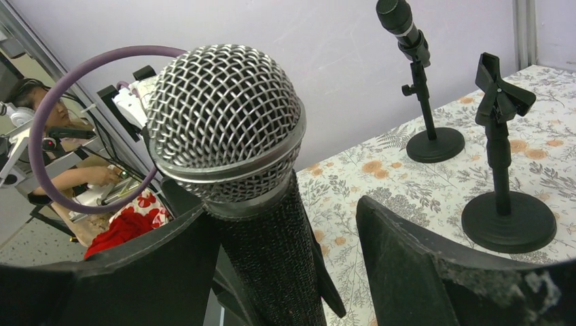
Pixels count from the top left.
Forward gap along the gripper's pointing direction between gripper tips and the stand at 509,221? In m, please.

0.119

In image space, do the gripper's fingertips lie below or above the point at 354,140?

Below.

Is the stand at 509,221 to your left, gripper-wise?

Nope.

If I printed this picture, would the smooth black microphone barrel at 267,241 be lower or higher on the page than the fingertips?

Lower.

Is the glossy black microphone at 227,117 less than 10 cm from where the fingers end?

Yep.

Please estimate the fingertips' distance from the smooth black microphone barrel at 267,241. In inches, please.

1.1

